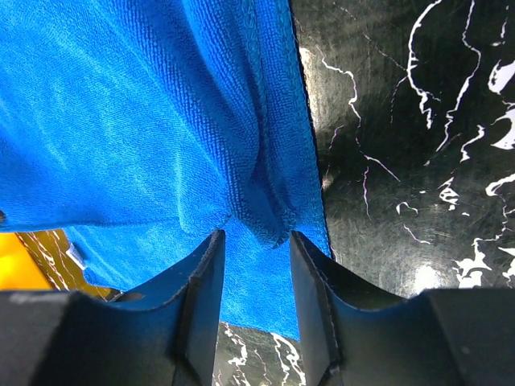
side offset the blue towel at (x=156, y=130) = left 2.2 inches
the blue towel at (x=156, y=130) range from camera = 6.9 inches
